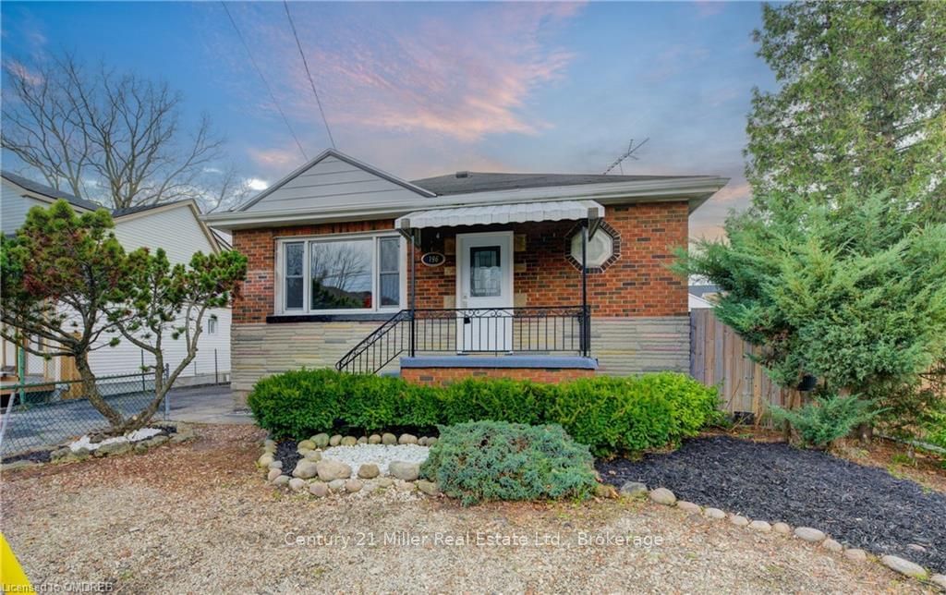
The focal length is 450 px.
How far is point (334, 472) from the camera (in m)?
4.039
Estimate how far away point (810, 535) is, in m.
3.012
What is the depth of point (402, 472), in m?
4.020
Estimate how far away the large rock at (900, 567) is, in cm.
261.7
